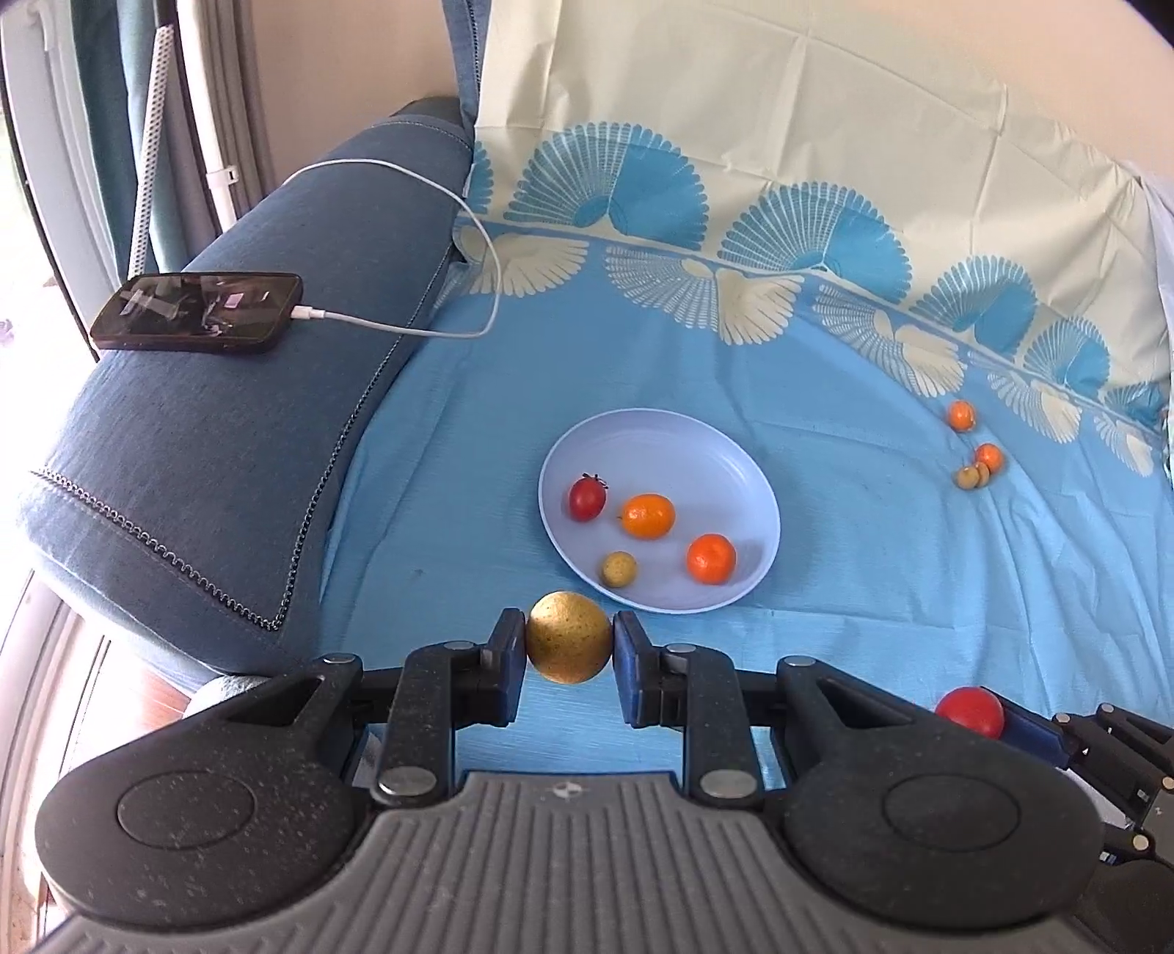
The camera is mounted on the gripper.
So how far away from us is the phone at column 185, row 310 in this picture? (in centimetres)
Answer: Somewhere near 28.1 cm.
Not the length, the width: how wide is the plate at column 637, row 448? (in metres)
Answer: 0.192 m wide.
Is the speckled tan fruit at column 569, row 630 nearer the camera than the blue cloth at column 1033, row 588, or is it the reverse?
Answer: The speckled tan fruit is closer.
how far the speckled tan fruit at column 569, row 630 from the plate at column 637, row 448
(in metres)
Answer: Roughly 0.347 m in a straight line.
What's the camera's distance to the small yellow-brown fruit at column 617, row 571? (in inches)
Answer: 14.8 in from the camera.
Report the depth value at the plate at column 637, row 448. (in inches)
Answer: Maybe 18.2 in.
